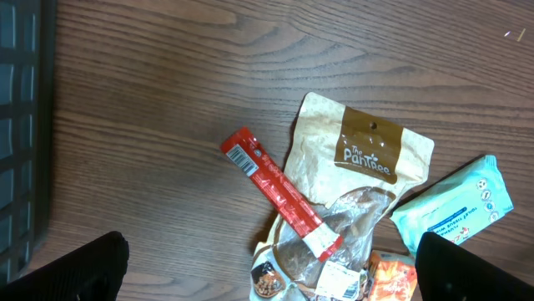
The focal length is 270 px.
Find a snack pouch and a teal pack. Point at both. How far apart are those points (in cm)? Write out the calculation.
Snack pouch: at (359, 160), depth ~ 26.5 cm
Teal pack: at (465, 201), depth ~ 29.3 cm
Gap across the image ~ 13.5 cm
Depth gap = 29.3 - 26.5 = 2.8 cm
Distance = sqrt(gap across the image**2 + depth gap**2) = sqrt(13.5**2 + 2.8**2) = 13.8 cm
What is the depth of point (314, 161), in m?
0.26
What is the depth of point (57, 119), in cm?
24.7
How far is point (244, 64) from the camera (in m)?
0.26
